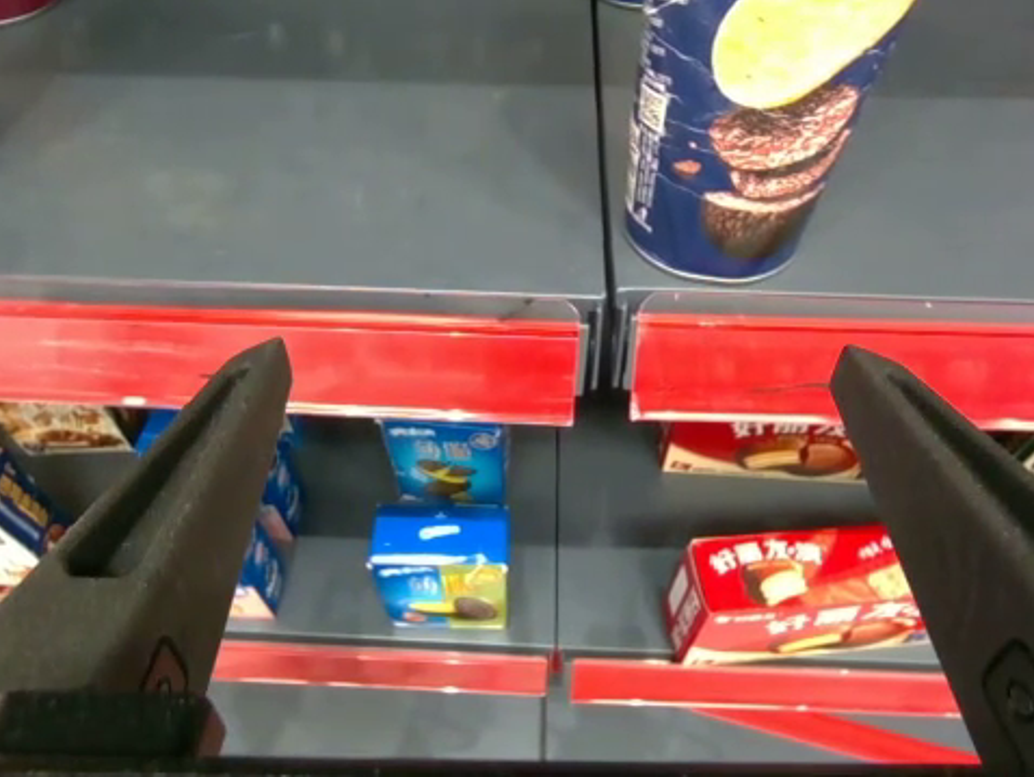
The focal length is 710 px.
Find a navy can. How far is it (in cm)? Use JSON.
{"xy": [758, 63], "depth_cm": 20.6}
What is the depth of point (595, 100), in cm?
34.5
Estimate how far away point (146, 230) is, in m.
0.292
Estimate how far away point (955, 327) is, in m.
0.269
